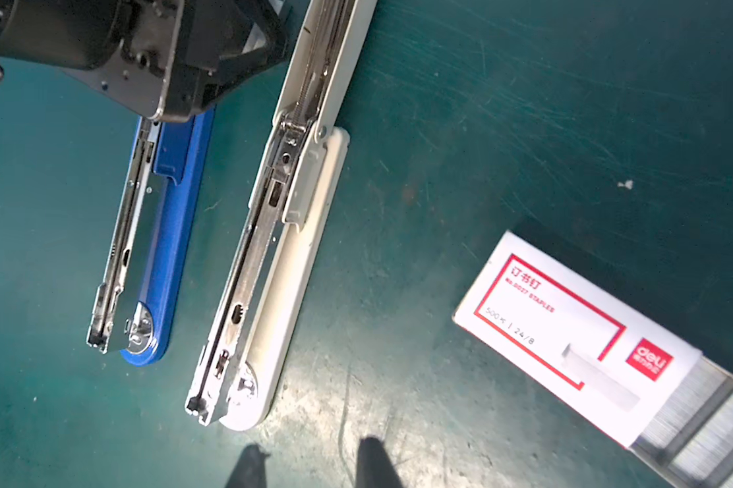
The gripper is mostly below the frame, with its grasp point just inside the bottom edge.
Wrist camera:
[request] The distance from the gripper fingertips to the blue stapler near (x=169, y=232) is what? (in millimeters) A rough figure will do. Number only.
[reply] 178
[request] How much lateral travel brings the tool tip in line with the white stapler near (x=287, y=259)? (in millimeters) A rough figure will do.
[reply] left: 6
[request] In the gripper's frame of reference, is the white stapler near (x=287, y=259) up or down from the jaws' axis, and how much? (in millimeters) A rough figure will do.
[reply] down: 29
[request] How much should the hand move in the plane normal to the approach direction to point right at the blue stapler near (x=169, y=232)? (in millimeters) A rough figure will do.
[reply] left: 73; down: 35
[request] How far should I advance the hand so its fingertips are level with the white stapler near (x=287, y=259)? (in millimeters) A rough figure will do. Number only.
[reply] 121
